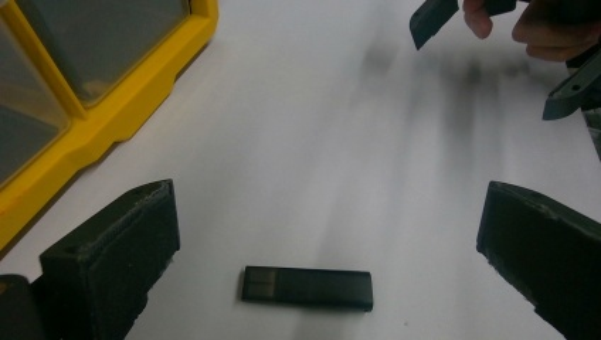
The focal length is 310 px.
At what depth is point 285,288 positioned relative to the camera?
0.466 feet

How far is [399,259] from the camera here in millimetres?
164

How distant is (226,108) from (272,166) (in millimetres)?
60

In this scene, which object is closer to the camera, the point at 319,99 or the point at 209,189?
the point at 209,189

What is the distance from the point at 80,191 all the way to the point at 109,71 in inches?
2.74

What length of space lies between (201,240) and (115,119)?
3.35 inches

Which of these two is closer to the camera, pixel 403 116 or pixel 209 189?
pixel 209 189

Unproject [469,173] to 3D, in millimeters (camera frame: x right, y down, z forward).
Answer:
(114, 3, 204)

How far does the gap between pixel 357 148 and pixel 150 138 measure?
13.5 centimetres

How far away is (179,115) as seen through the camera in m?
0.210

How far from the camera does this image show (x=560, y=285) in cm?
6.5

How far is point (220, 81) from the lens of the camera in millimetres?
234

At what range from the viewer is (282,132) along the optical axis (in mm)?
209

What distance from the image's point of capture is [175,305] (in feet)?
0.461

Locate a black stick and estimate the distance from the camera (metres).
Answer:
(306, 288), 0.143 metres

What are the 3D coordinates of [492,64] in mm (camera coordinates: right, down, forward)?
(180, -98, 283)

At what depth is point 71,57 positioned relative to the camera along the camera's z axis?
0.480ft

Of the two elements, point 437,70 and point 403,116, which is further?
point 437,70
